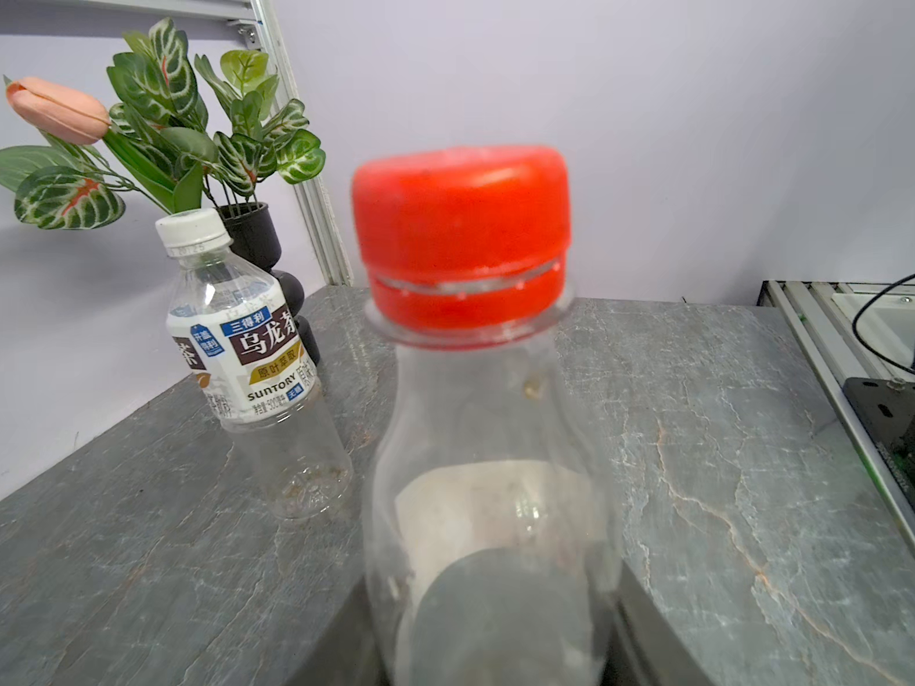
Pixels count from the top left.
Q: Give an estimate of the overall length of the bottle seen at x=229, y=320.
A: 0.215 meters
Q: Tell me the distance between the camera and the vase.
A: 0.388 meters
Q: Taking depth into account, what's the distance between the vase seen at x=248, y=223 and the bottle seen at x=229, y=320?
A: 0.220 meters
